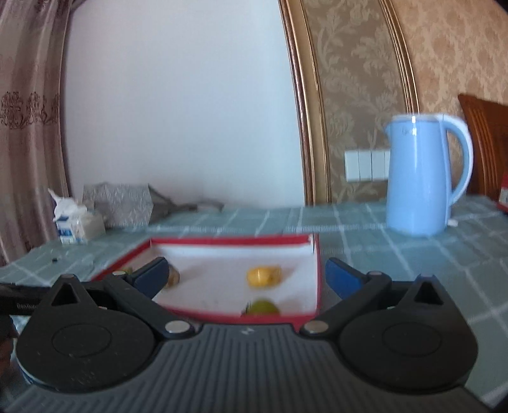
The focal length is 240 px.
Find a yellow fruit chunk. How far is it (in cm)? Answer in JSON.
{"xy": [260, 277], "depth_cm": 29.5}
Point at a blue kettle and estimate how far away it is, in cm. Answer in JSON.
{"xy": [420, 197], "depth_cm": 36.5}
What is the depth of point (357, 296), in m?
0.070
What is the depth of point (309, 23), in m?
0.590
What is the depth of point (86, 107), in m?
0.965
